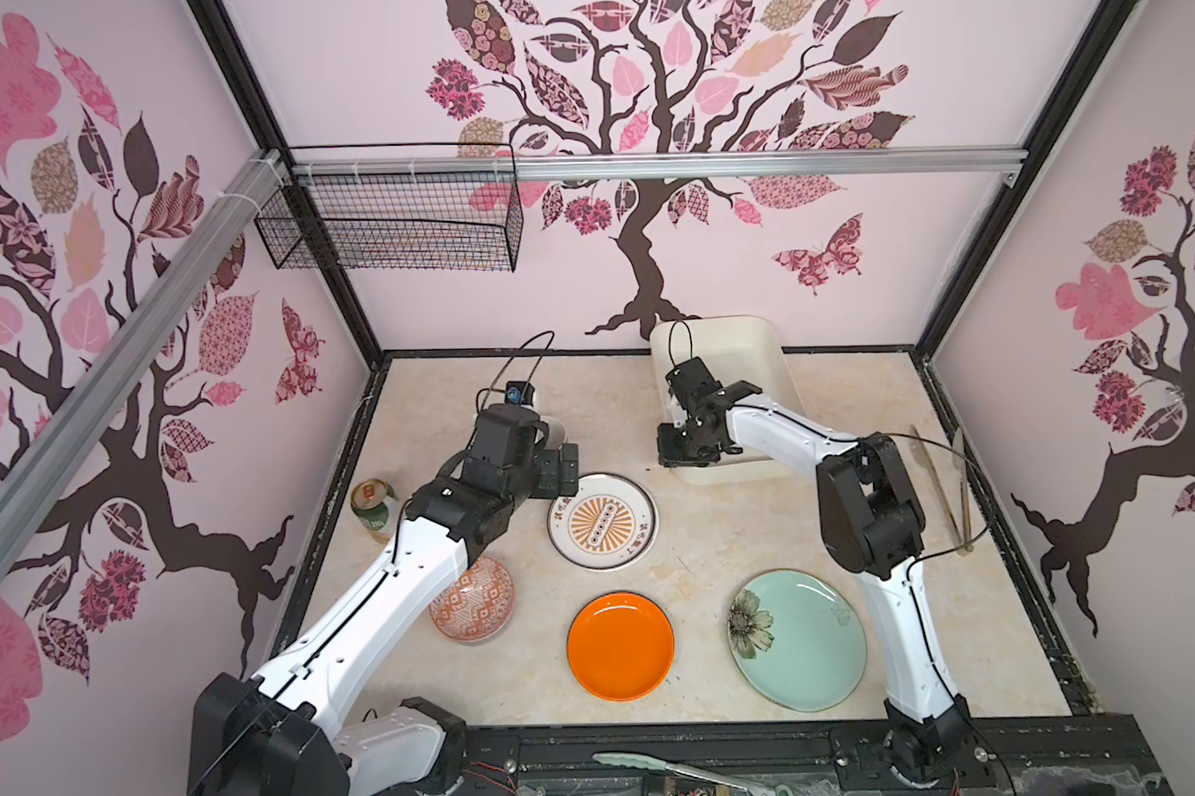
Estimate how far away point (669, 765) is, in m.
0.742
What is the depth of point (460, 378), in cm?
119.9
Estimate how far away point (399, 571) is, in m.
0.493
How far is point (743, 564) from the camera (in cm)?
93.8
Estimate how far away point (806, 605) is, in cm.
88.6
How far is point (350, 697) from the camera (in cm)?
44.4
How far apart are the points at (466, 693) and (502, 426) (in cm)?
45.9
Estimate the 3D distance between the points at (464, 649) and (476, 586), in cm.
8.6
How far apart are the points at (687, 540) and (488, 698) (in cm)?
38.1
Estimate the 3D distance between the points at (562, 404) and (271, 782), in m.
0.810
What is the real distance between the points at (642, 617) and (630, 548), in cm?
11.7
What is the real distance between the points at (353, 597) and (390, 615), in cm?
3.4
